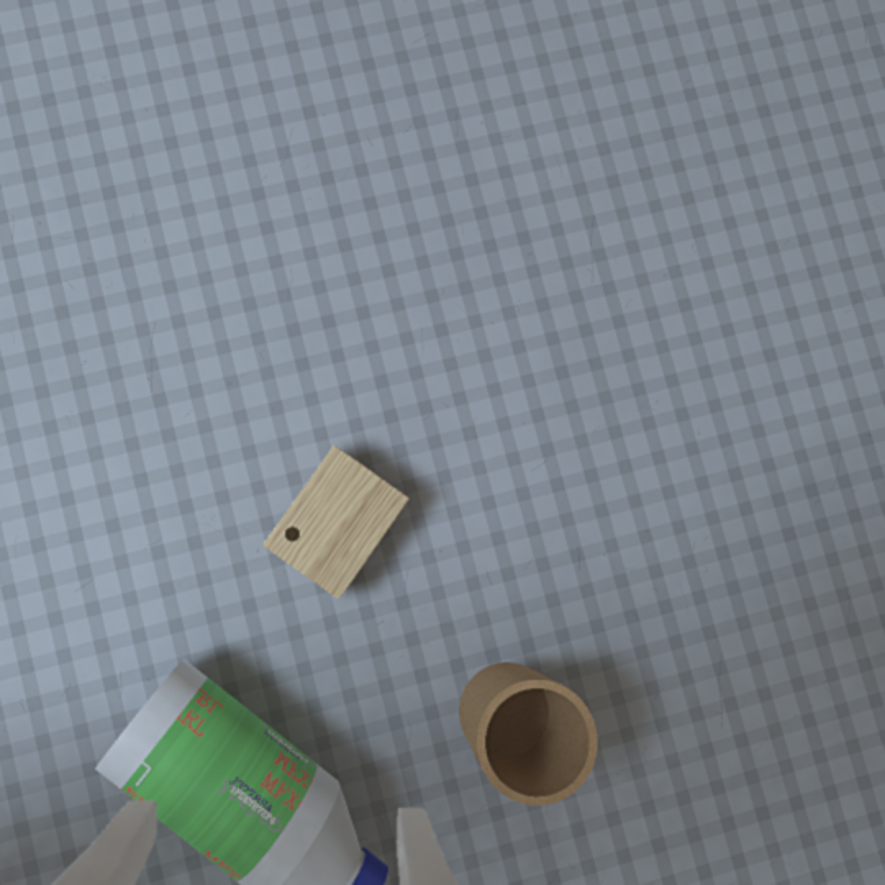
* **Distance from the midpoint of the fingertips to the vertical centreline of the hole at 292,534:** 4 cm
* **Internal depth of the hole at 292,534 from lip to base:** 1 cm
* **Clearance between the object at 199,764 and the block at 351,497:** 7 cm
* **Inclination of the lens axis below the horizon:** 80°
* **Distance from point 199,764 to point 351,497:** 14 cm
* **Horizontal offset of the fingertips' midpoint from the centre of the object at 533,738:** 12 cm
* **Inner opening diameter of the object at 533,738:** 5 cm
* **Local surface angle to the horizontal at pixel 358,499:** 0°
